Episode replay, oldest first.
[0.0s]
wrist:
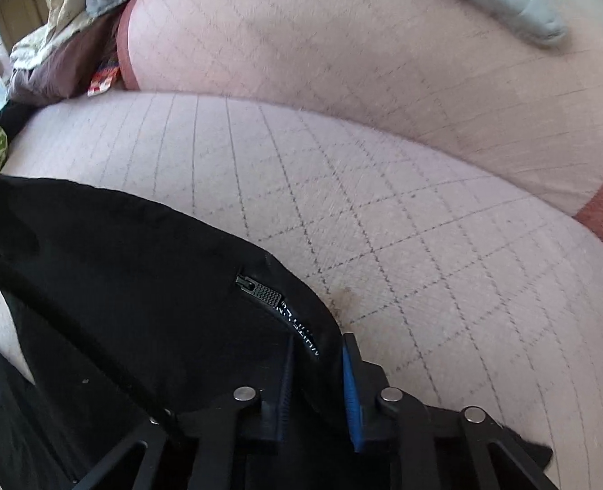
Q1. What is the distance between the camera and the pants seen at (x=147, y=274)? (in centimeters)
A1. 15.2cm

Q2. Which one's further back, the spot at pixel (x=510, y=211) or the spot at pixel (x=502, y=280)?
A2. The spot at pixel (x=510, y=211)

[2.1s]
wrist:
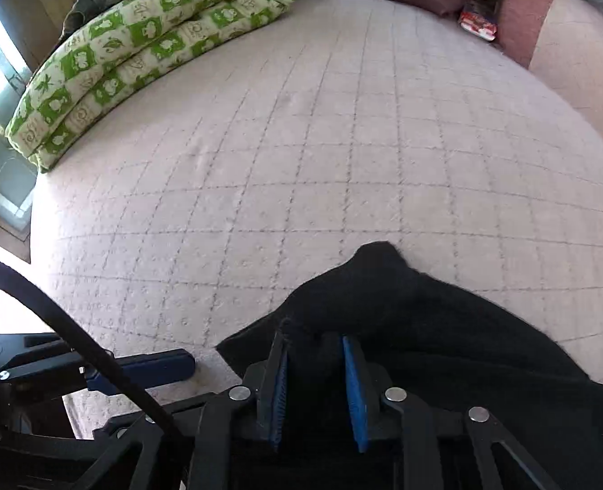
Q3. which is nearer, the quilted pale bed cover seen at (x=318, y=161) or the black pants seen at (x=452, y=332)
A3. The black pants

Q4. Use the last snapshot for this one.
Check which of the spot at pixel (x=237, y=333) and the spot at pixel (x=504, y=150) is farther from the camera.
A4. The spot at pixel (x=504, y=150)

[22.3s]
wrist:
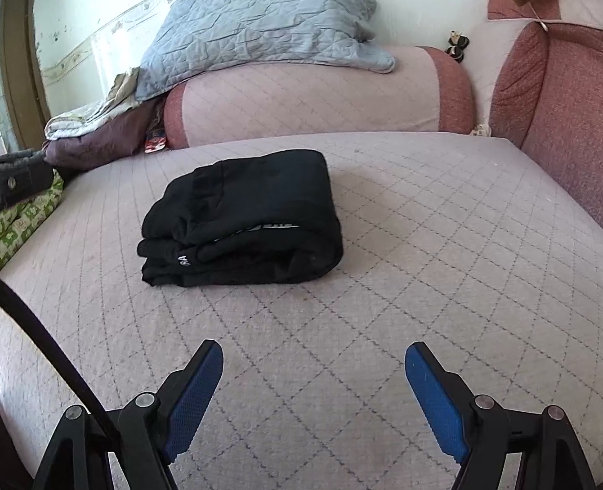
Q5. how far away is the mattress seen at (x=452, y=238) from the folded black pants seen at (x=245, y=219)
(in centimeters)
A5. 19.7cm

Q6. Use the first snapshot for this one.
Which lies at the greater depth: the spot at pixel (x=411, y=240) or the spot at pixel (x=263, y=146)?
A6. The spot at pixel (x=263, y=146)

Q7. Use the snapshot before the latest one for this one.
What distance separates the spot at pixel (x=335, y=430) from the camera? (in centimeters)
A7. 9.1cm

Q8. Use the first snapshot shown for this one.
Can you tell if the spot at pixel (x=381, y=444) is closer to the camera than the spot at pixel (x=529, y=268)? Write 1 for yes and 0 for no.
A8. 1

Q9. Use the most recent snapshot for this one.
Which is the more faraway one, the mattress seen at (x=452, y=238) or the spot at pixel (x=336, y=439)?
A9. The mattress seen at (x=452, y=238)

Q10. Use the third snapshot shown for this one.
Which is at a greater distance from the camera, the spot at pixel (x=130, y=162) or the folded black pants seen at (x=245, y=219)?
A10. The spot at pixel (x=130, y=162)

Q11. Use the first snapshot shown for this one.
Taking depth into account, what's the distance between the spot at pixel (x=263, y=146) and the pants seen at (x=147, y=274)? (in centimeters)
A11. 13.3cm

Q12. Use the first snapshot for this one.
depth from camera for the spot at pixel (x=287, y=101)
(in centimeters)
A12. 27.0cm

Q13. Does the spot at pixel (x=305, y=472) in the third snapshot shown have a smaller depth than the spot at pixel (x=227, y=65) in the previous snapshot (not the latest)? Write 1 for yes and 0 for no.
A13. 1

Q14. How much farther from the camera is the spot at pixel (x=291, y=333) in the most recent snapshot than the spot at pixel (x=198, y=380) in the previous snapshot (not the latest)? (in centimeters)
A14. 7.4cm

